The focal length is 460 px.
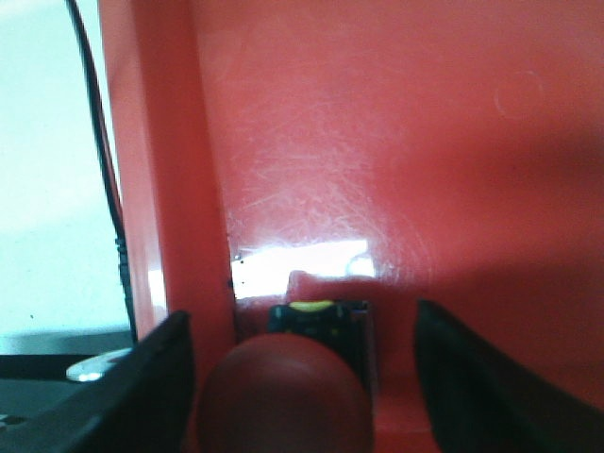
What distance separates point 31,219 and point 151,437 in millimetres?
158

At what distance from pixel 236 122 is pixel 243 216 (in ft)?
0.12

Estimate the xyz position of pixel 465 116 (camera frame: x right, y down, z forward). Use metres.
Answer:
(0.059, -0.035, 0.166)

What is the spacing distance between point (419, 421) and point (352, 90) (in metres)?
0.12

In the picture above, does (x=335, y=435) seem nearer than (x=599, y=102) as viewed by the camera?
Yes

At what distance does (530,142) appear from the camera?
16.1cm

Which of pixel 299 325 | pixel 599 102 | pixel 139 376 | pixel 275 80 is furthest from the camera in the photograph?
pixel 275 80

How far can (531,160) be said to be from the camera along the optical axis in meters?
0.16

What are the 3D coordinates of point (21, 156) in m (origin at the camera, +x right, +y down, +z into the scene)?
(-0.125, -0.027, 0.211)

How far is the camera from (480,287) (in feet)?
0.53

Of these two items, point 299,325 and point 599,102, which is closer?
point 299,325

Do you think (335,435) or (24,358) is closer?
(335,435)

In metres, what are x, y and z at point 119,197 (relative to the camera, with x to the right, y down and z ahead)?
(-0.069, -0.007, 0.178)

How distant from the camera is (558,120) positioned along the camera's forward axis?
159 mm

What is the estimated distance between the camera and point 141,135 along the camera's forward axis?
0.16 m

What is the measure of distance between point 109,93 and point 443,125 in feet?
0.39

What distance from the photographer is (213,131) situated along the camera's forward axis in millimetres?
186

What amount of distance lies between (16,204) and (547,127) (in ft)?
0.72

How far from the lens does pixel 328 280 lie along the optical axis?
174mm

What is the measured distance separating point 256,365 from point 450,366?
40 mm

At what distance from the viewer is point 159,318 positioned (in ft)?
0.51

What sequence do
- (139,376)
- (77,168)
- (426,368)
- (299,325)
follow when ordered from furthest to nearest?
(77,168) → (299,325) → (426,368) → (139,376)

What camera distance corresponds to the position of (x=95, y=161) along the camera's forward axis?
202 mm
